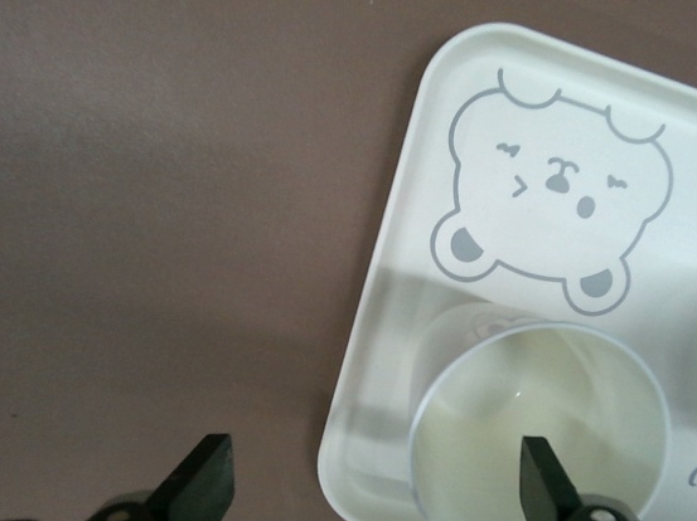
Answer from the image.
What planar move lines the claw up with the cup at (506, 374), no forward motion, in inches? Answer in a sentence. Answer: In the plane perpendicular to the gripper's axis, the tool must move to align with the cup at (506, 374) by 2.2 inches right and 0.6 inches up.
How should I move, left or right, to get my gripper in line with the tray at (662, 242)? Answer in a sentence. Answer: Horizontally, the tray is offset from the gripper to the right.
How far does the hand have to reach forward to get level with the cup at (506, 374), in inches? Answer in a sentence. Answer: For the fingertips to be even with the cup at (506, 374), the arm must advance 2.3 inches.
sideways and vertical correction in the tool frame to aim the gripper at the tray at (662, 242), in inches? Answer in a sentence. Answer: It's 5.0 inches right and 2.9 inches up in the gripper's frame.
